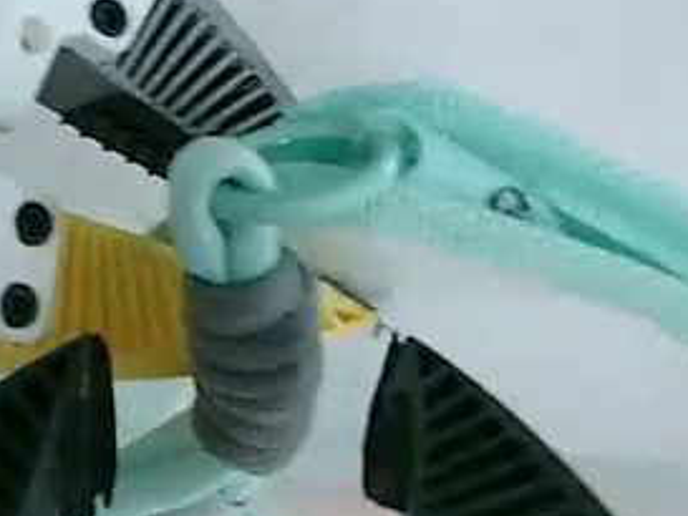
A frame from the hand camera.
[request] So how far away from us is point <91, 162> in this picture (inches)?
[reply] I'd say 13.1 in.
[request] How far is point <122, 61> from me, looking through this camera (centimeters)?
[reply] That's 14.7 cm.
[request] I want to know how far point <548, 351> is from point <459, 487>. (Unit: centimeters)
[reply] Close to 27.1 cm.
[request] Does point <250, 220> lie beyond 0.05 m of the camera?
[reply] Yes
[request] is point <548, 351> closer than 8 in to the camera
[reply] No
